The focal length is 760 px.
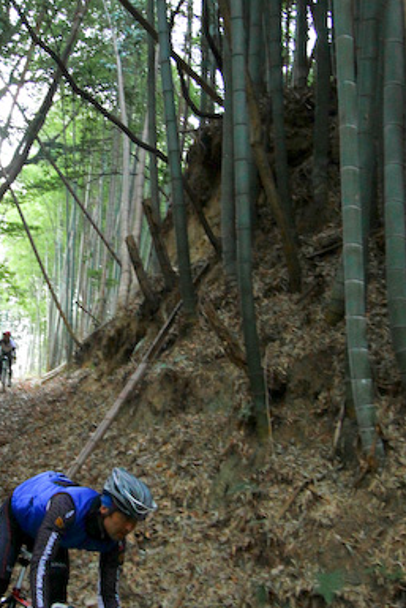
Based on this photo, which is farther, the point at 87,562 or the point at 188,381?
the point at 188,381

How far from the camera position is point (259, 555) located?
5199 millimetres

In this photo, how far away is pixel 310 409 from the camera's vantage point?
5995 millimetres

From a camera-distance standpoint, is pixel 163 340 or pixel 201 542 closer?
pixel 201 542

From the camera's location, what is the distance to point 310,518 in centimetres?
510

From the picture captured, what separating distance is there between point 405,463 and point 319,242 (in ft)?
9.39

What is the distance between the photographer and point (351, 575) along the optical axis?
4.67 m

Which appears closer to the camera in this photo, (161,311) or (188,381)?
(188,381)

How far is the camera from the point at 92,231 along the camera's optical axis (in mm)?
21521

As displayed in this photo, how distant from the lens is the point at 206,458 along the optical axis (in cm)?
641

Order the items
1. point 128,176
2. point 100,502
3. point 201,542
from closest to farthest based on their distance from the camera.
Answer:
point 100,502 → point 201,542 → point 128,176

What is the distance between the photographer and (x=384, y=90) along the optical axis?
506cm

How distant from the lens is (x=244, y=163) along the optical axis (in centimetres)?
562

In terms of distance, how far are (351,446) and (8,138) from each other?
39.4ft

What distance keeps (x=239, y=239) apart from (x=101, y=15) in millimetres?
11150

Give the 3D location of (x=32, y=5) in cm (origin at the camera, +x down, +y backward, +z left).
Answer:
(-563, -1427, 322)

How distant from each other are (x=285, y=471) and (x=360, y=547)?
944mm

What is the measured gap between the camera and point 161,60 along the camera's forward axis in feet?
22.4

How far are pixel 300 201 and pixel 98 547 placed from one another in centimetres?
542

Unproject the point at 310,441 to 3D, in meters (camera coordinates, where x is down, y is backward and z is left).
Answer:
(1.04, -5.76, -0.81)

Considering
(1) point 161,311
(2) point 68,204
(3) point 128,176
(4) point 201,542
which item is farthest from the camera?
(2) point 68,204

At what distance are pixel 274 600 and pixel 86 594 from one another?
144cm

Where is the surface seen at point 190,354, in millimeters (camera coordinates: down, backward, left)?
(511, -7676, 131)
